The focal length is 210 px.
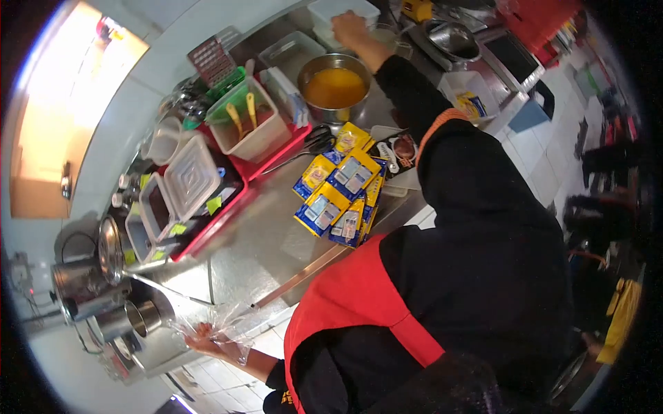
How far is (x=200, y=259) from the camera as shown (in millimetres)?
545

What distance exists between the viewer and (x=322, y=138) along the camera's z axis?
1.626ft

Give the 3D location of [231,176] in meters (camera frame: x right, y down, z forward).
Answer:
(-0.231, -0.076, 0.476)

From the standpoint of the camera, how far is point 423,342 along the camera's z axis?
138mm

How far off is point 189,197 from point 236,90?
0.254 m

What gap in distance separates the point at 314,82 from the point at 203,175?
14.34 inches

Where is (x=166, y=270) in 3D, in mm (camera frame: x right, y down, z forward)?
(-561, 219, 565)

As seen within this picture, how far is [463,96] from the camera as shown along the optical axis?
17.19 inches

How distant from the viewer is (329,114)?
0.488 meters

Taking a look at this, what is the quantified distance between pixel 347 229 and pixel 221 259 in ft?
1.187

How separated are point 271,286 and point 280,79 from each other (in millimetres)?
508

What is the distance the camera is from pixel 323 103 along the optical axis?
1.669ft

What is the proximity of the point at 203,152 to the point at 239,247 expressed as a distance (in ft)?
0.901

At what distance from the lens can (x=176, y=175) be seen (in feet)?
1.264

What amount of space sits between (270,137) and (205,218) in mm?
274

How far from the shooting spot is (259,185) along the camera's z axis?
0.550m

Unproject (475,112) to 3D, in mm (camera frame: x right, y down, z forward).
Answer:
(399, -257, 427)

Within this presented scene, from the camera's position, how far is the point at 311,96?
504 mm
